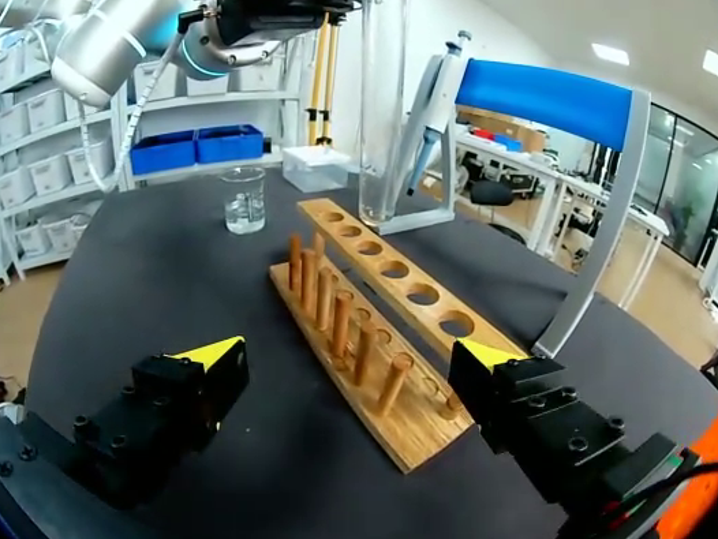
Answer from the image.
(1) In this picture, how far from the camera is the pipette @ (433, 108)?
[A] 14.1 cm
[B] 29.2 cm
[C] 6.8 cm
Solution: B
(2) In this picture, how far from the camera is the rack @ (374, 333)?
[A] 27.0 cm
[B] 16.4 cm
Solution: B
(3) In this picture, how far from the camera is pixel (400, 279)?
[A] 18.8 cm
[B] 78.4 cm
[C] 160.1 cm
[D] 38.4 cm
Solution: A
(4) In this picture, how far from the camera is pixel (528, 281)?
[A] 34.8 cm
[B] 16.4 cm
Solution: A
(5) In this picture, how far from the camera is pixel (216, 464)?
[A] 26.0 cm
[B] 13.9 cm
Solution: B
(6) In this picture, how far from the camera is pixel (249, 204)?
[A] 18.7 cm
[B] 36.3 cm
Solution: B
